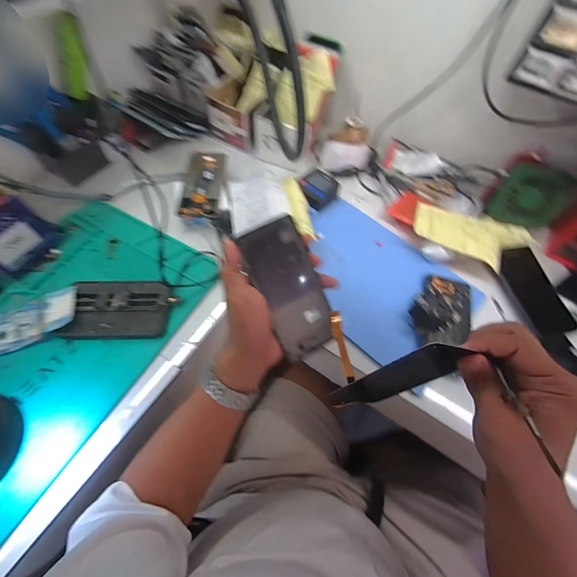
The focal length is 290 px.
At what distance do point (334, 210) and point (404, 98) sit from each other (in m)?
0.271

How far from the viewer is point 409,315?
1.449 ft

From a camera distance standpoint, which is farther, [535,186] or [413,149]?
[413,149]

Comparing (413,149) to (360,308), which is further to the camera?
(413,149)

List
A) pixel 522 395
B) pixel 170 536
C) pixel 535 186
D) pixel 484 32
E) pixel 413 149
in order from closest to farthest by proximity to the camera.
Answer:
pixel 522 395, pixel 170 536, pixel 484 32, pixel 535 186, pixel 413 149

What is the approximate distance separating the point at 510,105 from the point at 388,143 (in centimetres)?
21.2

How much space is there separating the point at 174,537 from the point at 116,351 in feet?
0.773

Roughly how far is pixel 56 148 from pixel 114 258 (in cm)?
22.5

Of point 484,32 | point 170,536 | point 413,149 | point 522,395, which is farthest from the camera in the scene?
point 413,149

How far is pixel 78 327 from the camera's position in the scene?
16.22 inches

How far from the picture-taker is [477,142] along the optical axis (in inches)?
21.57

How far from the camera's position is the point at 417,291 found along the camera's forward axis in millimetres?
473

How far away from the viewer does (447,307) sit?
464 millimetres

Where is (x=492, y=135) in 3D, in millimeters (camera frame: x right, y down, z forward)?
(373, -279, 535)

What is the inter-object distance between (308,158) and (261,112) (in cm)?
12.3

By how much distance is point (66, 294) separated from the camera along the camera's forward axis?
42.0cm

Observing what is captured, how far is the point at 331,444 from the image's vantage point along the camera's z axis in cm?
56.7

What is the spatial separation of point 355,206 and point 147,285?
1.328ft

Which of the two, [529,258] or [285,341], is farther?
[529,258]

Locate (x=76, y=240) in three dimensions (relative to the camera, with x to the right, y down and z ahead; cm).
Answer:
(-35.4, -8.1, 49.0)

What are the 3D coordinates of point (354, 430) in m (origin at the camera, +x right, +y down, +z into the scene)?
(0.234, 0.499, 1.033)

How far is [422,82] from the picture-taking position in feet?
1.779

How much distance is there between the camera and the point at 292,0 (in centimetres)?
56.9
